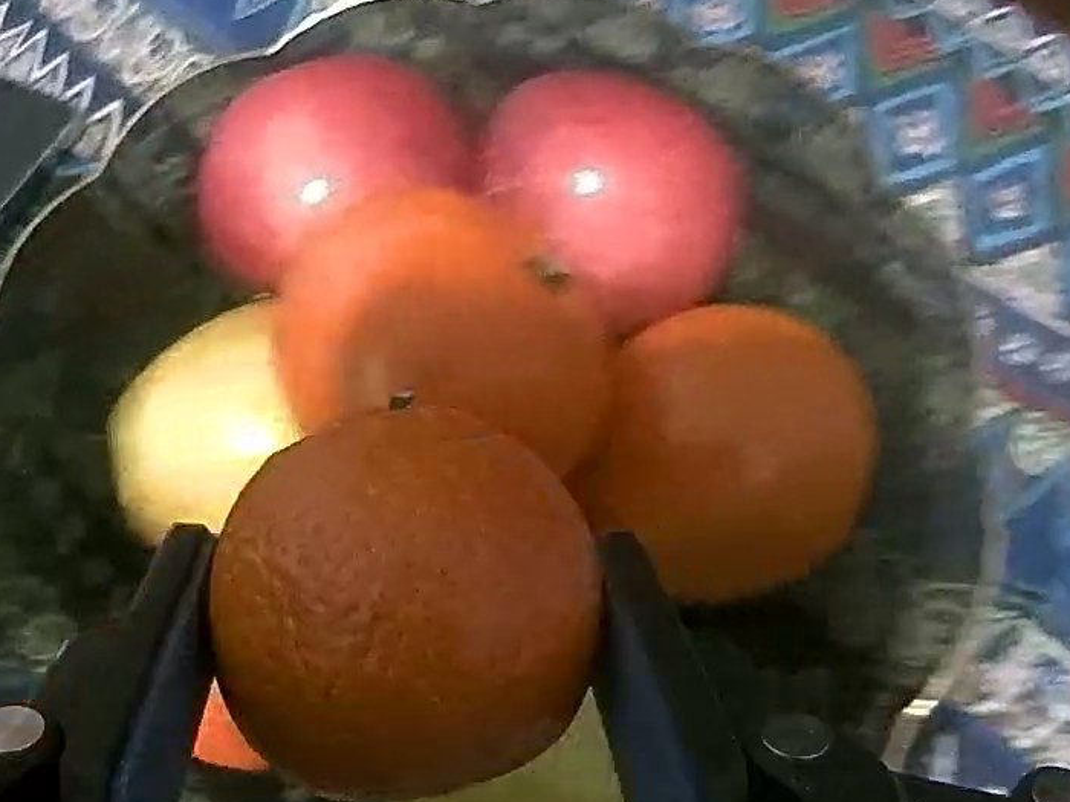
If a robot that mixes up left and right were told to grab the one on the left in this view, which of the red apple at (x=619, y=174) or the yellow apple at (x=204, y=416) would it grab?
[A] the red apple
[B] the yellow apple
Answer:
[A]
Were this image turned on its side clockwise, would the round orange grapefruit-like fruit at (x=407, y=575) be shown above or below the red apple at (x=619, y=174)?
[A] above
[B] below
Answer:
[A]
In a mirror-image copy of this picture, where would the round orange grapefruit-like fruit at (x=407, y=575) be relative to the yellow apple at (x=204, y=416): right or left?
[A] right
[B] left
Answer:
[B]
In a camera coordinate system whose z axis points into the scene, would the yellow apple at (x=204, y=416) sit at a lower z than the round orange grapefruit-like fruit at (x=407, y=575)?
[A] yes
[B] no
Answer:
[B]
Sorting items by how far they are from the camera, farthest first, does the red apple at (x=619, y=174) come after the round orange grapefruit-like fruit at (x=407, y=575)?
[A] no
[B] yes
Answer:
[A]
